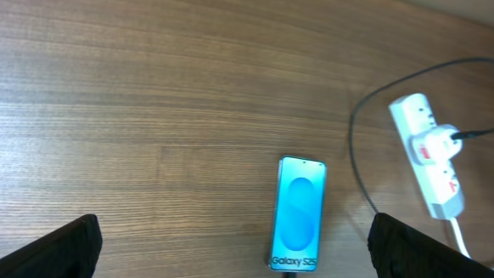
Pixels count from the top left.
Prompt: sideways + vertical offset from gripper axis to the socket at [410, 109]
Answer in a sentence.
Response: In the gripper frame, pointing the fingers straight at the socket at [410, 109] calls for a shift of 0.276 meters right and 0.086 meters down.

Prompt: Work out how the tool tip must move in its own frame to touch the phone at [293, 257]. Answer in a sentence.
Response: Measured from the fingertips in the gripper frame, the phone at [293, 257] lies 0.074 meters right, 0.231 meters down and 0.177 meters forward.

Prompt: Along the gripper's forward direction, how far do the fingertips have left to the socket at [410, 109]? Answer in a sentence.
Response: For the fingertips to be even with the socket at [410, 109], the arm must advance 0.335 meters.

